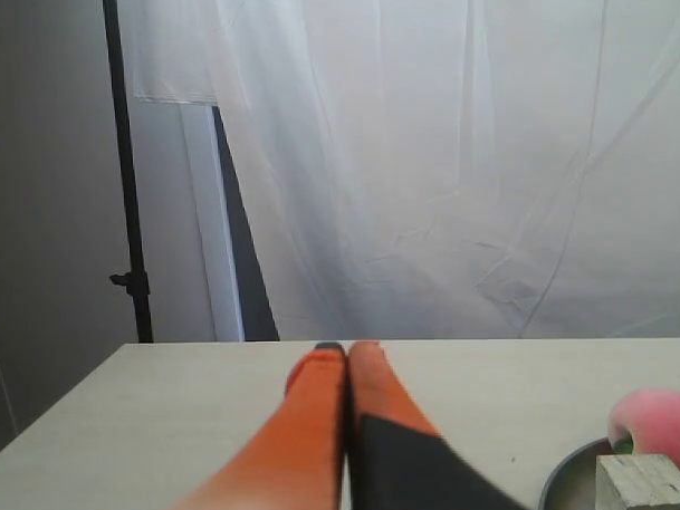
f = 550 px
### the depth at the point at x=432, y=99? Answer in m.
0.731 m

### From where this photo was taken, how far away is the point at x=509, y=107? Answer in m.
0.717 m

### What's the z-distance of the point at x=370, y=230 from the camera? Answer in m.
0.809 m

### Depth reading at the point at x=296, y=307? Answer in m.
0.909 m

